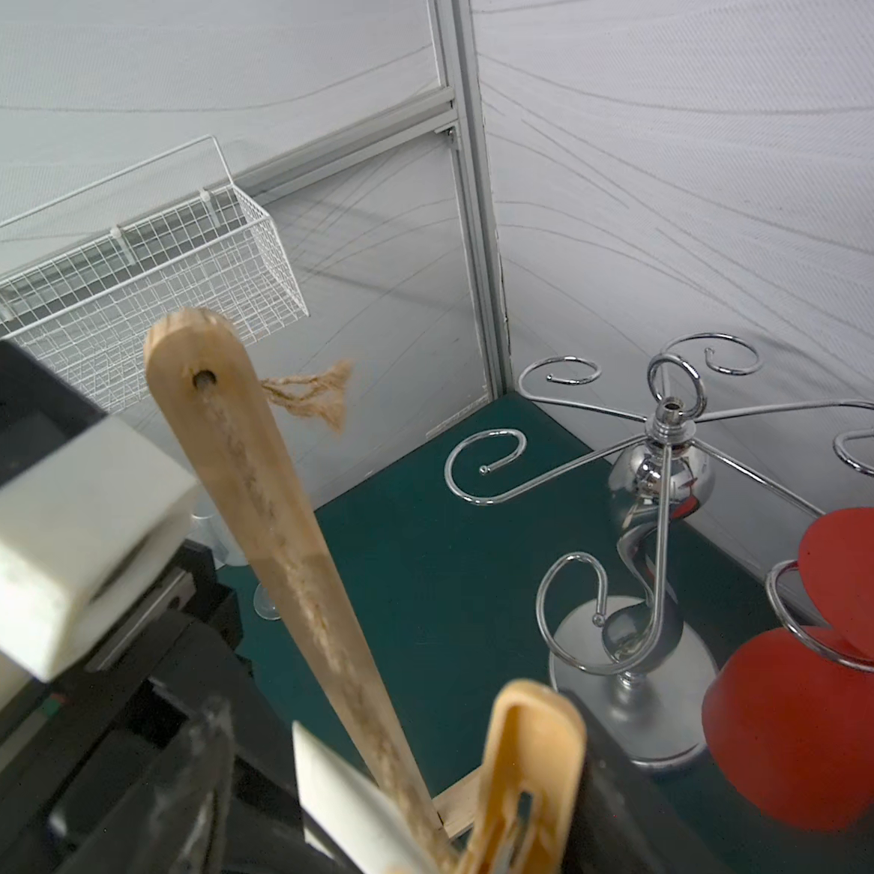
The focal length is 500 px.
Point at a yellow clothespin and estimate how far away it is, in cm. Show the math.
Pixel: (532, 763)
Opposite edges: (479, 787), (572, 810)
Span in pixels = √((572 − 479)² + (810 − 787)²) = 96 px
Real span ≈ 1.5 cm
Depth = focal length × real span ÷ span in pixels = 500 × 1.5 ÷ 96 = 7.8 cm
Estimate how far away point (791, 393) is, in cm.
39.4
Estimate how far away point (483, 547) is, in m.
0.632
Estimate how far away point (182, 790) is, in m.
0.071
